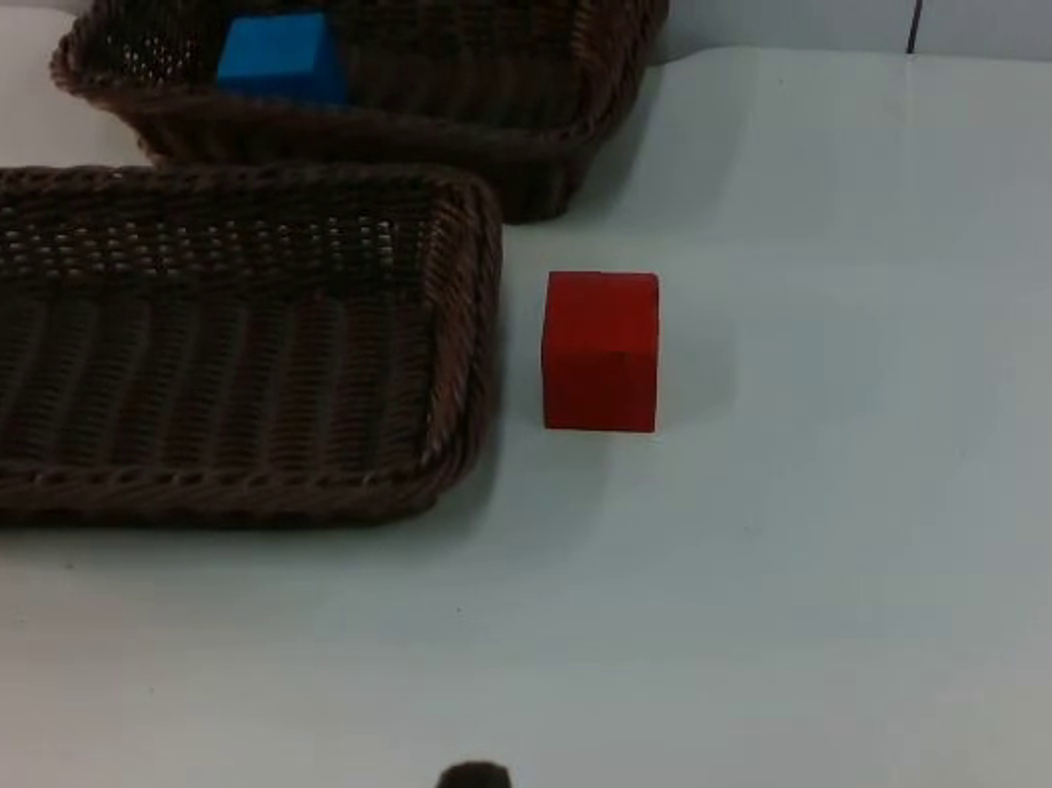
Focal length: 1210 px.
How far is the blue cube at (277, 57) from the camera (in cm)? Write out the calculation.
Real size ≈ 5.8 cm
Endpoints: (222, 57), (340, 57)
Apparent size = 340 - 222 = 118 px
Depth = focal length * real size / apparent size = 1210 * 5.8 / 118 = 59.5 cm
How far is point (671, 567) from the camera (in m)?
0.477
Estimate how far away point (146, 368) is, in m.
0.539
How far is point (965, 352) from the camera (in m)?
0.551
